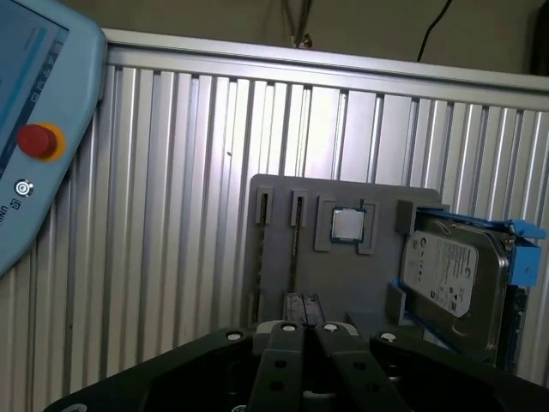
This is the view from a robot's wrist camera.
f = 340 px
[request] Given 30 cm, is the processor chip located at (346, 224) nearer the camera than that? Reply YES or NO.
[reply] NO
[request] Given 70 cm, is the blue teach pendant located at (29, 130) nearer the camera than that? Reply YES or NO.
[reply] YES
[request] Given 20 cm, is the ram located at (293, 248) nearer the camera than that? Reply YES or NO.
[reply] NO
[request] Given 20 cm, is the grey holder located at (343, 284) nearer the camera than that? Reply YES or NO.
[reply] NO
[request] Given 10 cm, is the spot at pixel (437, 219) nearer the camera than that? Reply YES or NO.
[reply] NO
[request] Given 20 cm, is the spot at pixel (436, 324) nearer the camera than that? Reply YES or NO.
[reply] NO
